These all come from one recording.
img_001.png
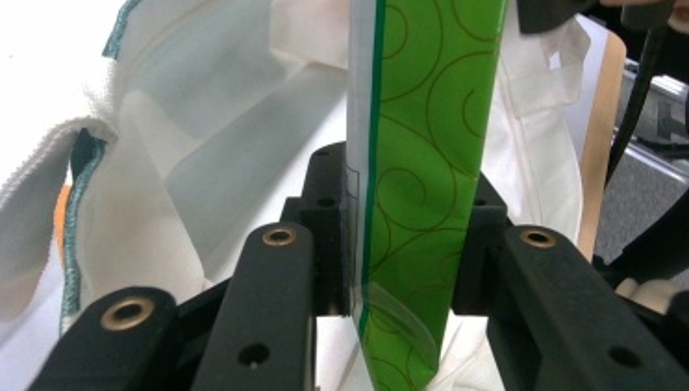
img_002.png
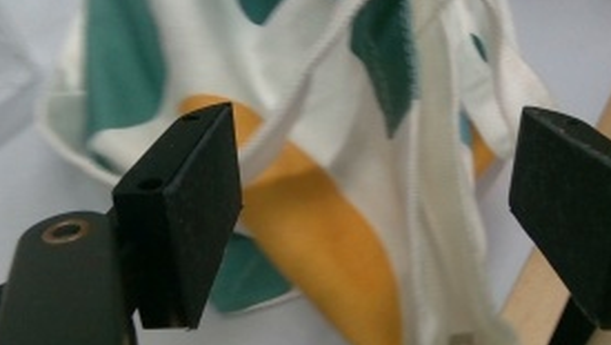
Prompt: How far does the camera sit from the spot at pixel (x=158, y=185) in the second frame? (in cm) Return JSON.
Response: {"estimate_cm": 7.8}

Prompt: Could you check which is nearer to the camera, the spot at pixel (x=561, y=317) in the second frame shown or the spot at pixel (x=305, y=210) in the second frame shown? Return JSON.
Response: {"estimate": "spot at pixel (x=305, y=210) in the second frame shown"}

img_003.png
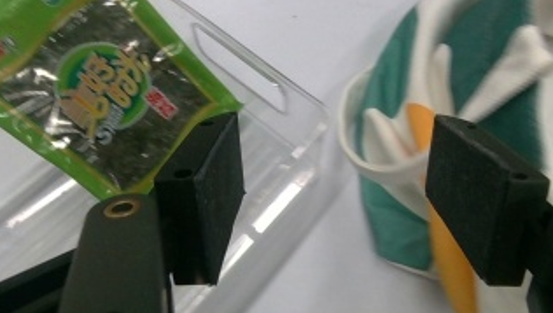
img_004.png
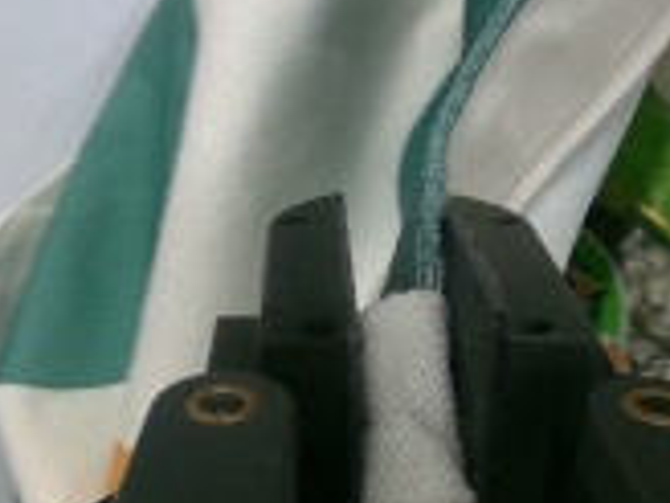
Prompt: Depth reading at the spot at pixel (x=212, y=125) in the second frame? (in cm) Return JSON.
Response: {"estimate_cm": 9.5}

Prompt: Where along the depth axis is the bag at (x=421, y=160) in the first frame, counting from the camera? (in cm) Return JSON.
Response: {"estimate_cm": 7.3}

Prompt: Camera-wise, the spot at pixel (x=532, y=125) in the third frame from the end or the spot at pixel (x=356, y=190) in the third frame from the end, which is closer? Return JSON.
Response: {"estimate": "spot at pixel (x=532, y=125) in the third frame from the end"}

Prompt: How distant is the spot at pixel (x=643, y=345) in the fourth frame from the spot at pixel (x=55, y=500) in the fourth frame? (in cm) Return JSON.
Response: {"estimate_cm": 14.1}

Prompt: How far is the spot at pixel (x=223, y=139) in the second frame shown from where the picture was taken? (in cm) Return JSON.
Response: {"estimate_cm": 10.0}

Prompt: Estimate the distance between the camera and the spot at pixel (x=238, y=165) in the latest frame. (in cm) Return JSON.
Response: {"estimate_cm": 18.1}

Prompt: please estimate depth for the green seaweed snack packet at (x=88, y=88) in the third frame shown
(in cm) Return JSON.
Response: {"estimate_cm": 22.4}

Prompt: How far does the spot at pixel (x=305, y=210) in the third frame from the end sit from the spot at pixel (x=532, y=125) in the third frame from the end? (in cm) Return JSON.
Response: {"estimate_cm": 9.4}

